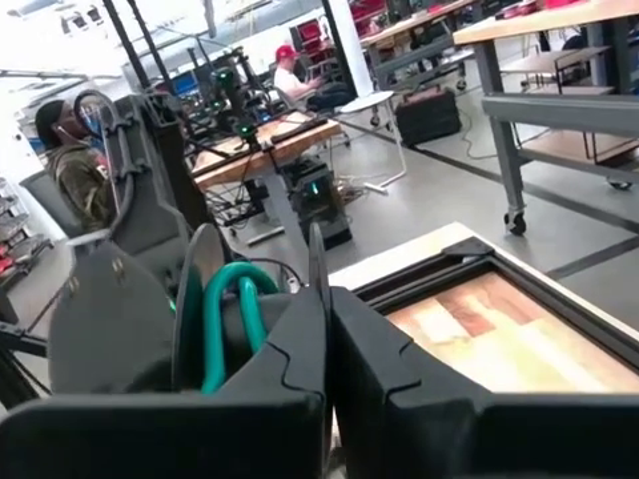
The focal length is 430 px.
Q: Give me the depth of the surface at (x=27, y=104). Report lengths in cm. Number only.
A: 486.6
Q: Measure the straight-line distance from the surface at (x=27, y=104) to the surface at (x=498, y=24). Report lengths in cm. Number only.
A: 538.3
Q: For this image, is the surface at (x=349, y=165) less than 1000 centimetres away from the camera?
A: Yes
